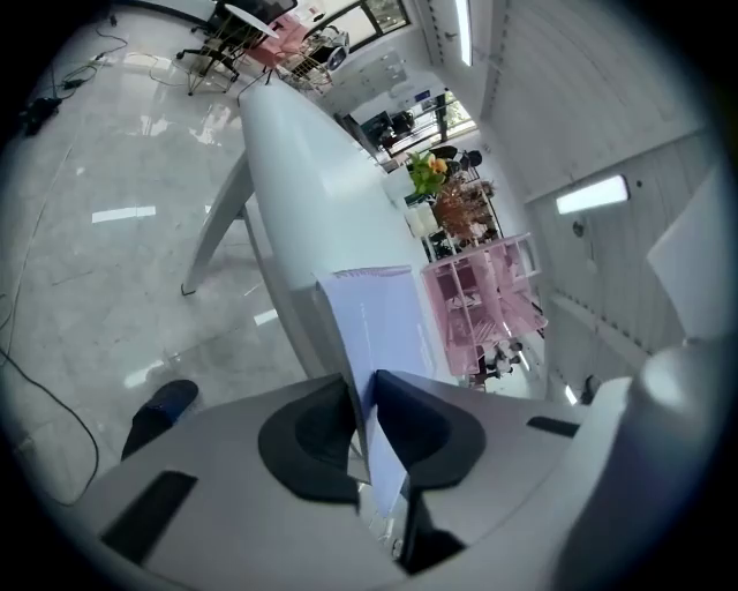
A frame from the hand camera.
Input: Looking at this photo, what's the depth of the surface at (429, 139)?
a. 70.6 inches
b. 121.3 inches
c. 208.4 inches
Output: c
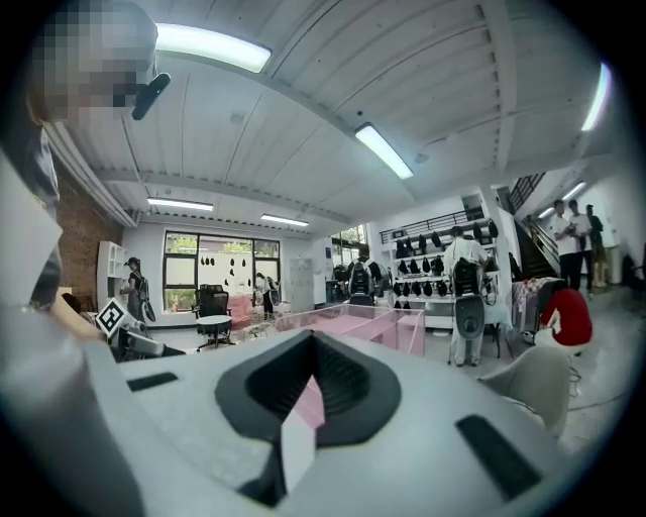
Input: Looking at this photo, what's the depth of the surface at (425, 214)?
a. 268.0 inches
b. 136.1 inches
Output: a
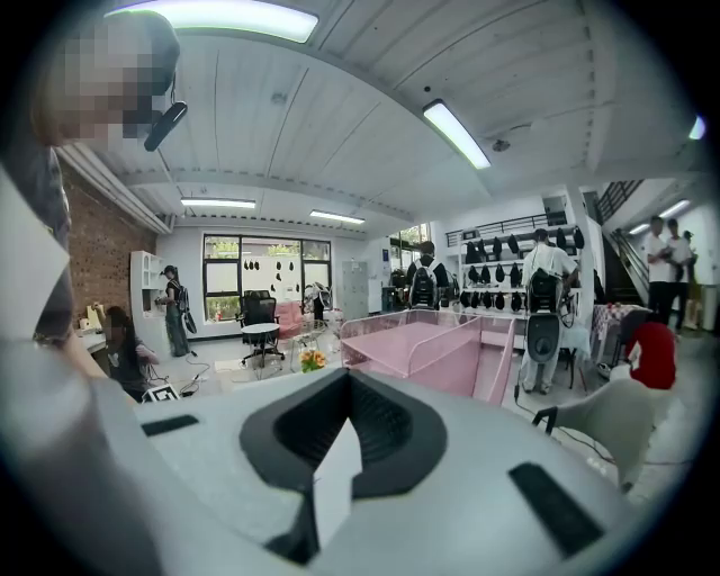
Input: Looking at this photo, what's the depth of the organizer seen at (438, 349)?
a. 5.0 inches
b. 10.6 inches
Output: b
